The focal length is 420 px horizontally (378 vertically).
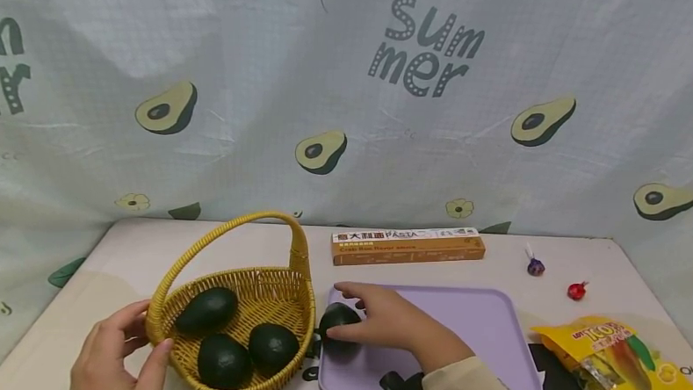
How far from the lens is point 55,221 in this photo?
2.088 feet

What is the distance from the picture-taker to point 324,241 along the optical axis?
82.1 cm

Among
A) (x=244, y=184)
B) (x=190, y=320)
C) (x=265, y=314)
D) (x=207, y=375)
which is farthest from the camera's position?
(x=244, y=184)

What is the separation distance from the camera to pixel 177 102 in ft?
2.113

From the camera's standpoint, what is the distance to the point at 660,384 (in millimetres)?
497

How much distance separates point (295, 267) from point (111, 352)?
277 mm

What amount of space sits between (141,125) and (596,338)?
0.738m

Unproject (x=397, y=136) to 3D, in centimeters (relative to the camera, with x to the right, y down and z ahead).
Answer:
(8.5, -10.5, 71.2)

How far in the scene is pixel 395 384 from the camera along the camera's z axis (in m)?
0.469

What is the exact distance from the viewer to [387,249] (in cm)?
73.3

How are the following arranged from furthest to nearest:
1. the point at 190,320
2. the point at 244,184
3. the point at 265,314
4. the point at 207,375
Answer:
the point at 244,184 → the point at 265,314 → the point at 190,320 → the point at 207,375

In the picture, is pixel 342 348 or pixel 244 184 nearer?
pixel 342 348

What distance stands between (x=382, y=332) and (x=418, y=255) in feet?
0.935

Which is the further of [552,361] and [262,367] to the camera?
[552,361]

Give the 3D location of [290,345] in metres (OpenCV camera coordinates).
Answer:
(-0.073, 0.216, 0.529)

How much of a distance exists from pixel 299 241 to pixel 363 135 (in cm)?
24.8

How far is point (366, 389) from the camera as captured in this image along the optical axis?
20.93 inches

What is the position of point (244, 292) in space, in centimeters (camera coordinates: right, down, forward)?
(-15.8, 16.8, 64.2)

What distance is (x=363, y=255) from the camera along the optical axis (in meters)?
0.725

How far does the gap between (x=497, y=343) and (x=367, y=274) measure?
23.8cm

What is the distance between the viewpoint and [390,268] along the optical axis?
0.715 metres

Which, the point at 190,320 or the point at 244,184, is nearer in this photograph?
the point at 190,320

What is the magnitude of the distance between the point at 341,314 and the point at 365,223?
29.7cm
